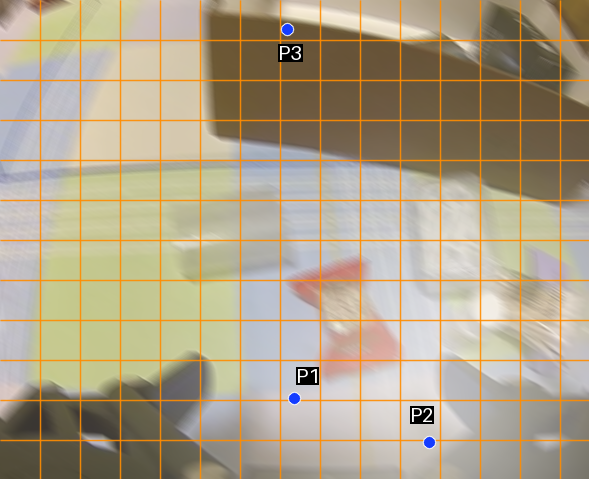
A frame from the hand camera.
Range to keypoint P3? The depth of keypoint P3 is 0.221 m.
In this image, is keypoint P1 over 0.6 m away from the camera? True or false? false
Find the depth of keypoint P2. The depth of keypoint P2 is 0.217 m.
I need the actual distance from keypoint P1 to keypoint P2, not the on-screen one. The direct distance between keypoint P1 and keypoint P2 works out to 0.091 m.
